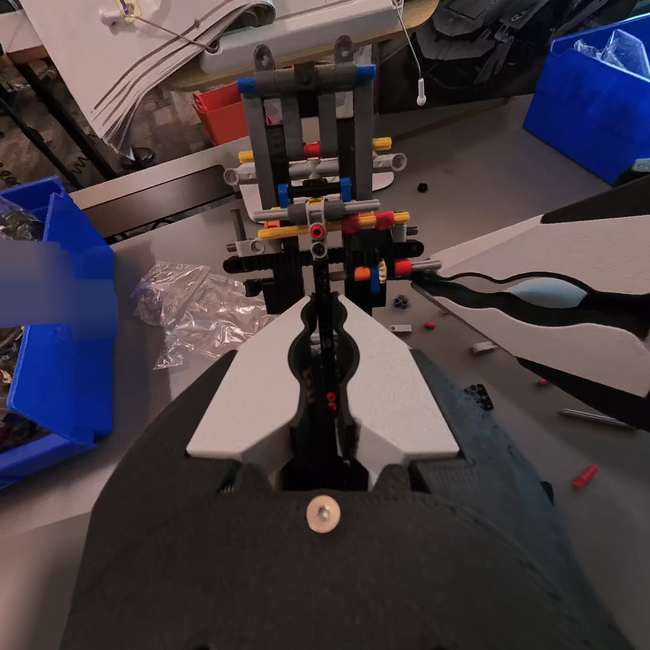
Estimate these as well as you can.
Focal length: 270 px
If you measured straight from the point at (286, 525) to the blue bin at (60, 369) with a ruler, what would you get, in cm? About 26.8 centimetres
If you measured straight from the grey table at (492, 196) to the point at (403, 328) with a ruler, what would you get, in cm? About 25.3 centimetres
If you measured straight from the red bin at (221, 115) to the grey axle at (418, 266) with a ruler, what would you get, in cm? About 217.2 centimetres
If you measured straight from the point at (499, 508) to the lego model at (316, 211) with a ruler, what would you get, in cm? About 11.2 centimetres
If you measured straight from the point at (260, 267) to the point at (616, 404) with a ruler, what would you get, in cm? About 15.9 centimetres
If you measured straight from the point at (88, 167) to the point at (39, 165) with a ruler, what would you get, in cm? About 53.6 centimetres
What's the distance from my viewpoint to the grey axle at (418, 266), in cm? About 14.3 centimetres
